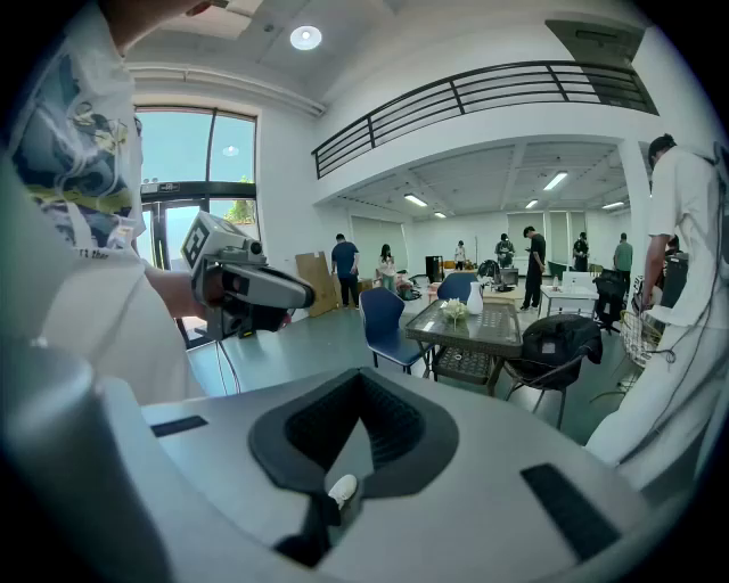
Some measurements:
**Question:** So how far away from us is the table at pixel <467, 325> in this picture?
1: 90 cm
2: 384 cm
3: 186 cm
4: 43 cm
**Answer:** 1

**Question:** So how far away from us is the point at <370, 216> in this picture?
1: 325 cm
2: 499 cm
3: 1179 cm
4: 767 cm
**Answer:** 2

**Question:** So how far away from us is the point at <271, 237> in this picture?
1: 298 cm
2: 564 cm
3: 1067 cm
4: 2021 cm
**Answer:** 1

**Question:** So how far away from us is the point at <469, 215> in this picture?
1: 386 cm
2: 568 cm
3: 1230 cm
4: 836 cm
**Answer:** 2

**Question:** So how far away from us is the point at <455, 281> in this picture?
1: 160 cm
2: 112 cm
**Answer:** 1

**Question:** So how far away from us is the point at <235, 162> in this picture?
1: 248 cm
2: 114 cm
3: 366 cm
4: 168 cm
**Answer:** 1

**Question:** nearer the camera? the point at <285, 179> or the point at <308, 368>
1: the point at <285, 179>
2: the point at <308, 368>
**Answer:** 2

